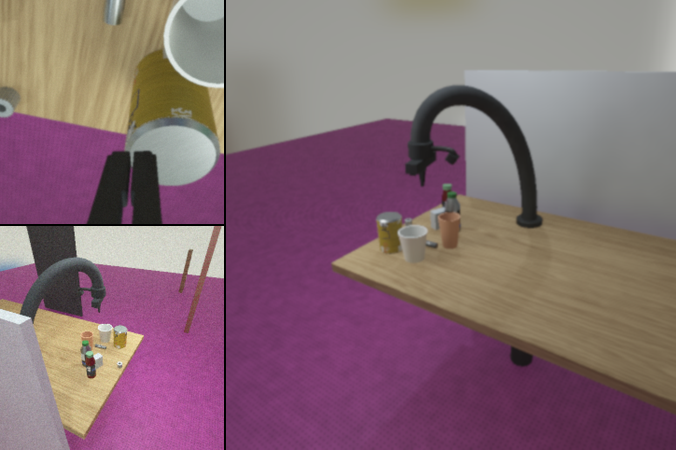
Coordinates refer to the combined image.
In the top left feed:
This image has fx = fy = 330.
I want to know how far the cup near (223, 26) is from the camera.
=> The camera is 27.4 centimeters from the cup near (223, 26).
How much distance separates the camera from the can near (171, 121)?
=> Looks like 23.3 centimeters.
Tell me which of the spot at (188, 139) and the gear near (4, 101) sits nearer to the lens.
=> The spot at (188, 139) is closer.
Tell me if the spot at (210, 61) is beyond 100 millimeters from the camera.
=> Yep.
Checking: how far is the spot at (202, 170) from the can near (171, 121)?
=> roughly 5.6 centimeters
